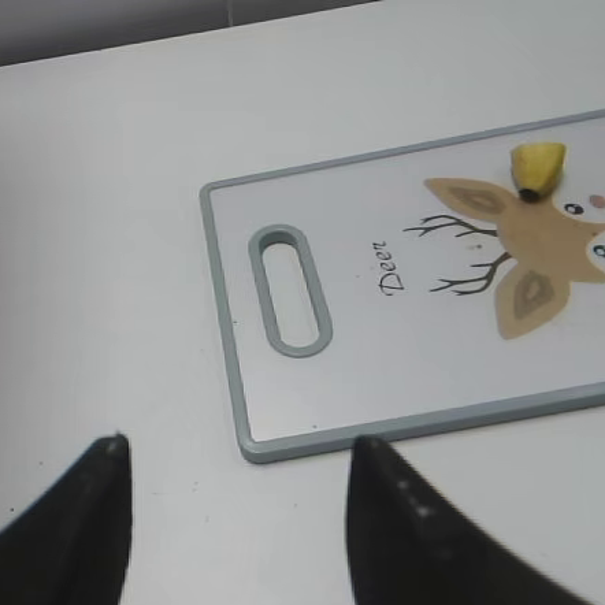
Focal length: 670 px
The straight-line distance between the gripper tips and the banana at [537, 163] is 392 mm.
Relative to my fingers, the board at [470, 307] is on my right.
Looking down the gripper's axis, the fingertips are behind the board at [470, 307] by 275 mm.
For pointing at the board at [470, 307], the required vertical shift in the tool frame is down.
